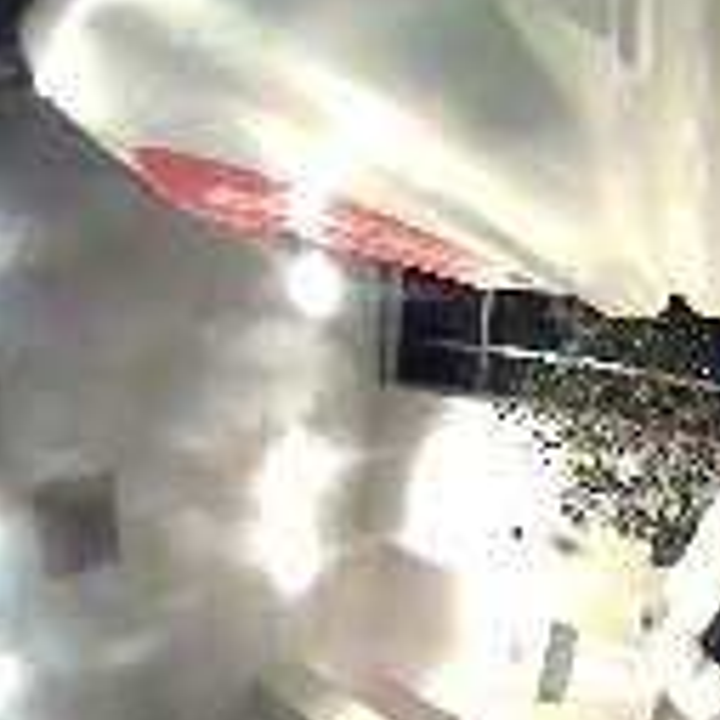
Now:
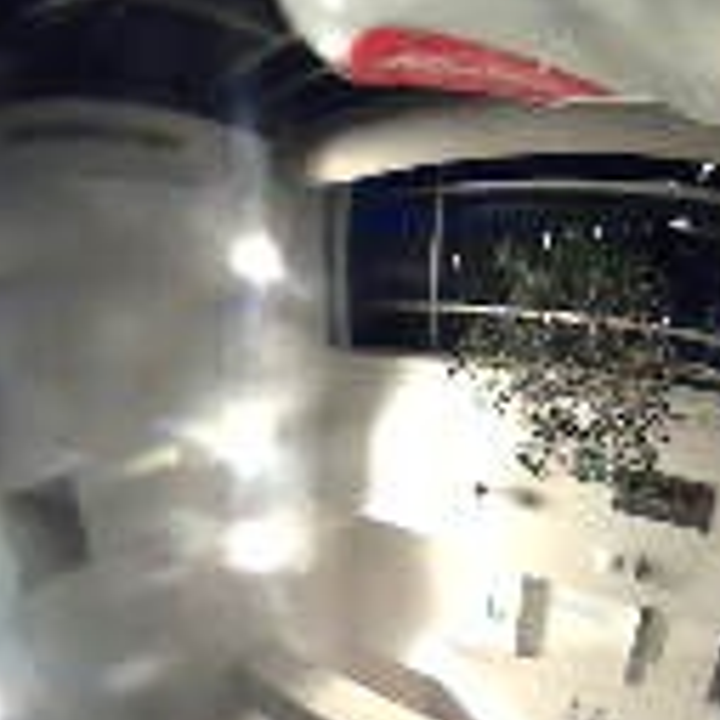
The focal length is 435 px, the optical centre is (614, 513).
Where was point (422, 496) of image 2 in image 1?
[458, 534]
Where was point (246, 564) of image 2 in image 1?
[274, 582]
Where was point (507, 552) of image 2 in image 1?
[537, 597]
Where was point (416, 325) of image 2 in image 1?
[467, 367]
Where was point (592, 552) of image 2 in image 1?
[625, 605]
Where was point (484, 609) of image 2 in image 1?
[509, 651]
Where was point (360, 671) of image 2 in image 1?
[376, 700]
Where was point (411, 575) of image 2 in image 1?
[438, 611]
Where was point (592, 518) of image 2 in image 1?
[628, 571]
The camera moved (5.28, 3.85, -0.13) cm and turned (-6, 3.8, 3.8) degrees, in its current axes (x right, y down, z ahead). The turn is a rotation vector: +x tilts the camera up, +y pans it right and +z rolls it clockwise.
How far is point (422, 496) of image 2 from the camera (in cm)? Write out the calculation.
Same point in image 1: (458, 534)
Lens distortion: too large to triangulate
Depth by eye ≈ 346.9 cm
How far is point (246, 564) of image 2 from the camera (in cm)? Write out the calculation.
Same point in image 1: (274, 582)
Lens distortion: too large to triangulate
Depth by eye ≈ 291.5 cm
